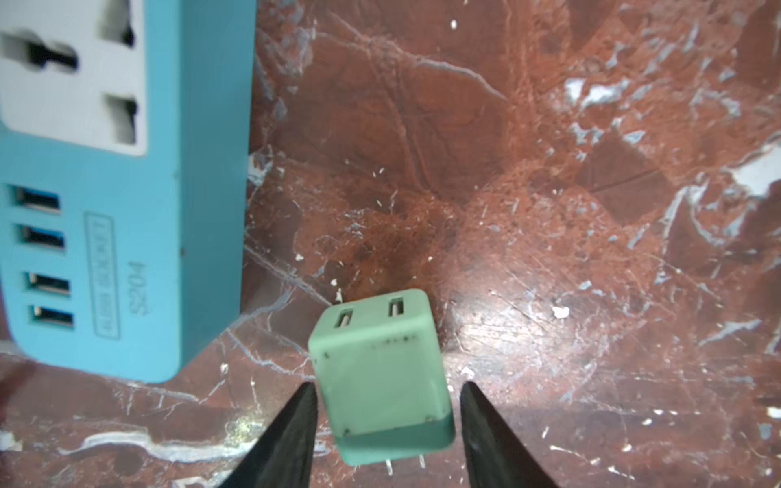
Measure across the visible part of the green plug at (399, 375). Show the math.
Physical size ≈ 3.8 cm
Edges: (321, 392), (443, 366)
Size in the image = √((443 − 321)² + (392 − 366)²) = 125 px
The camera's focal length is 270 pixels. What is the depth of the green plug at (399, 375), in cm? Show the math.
Depth = focal length × physical size ÷ size in the image = 270 × 3.8 ÷ 125 = 8.2 cm
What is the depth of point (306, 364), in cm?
11.4
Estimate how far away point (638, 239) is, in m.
0.098
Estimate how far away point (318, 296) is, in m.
0.106
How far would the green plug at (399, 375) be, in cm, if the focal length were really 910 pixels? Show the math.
Depth = focal length × physical size ÷ size in the image = 910 × 3.8 ÷ 125 = 27.7 cm
